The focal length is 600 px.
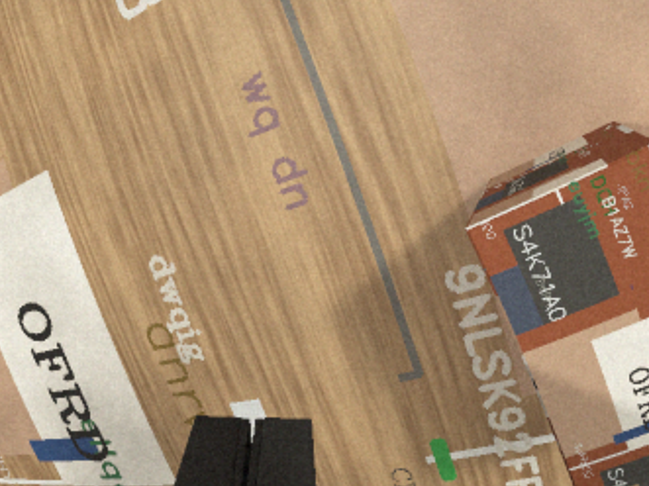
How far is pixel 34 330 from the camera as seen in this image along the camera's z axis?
302 mm

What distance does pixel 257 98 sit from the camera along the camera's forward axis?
223 mm

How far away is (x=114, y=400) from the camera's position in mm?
292

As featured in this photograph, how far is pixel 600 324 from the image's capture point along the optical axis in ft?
0.414

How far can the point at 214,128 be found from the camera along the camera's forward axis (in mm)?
232

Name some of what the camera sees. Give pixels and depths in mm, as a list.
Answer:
- box [610, 310]: 125 mm

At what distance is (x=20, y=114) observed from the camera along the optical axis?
0.268 m

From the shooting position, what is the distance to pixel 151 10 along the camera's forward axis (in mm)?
229

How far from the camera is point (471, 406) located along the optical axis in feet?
0.736

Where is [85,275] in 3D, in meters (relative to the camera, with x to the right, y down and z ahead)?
(-0.116, 0.016, 0.277)
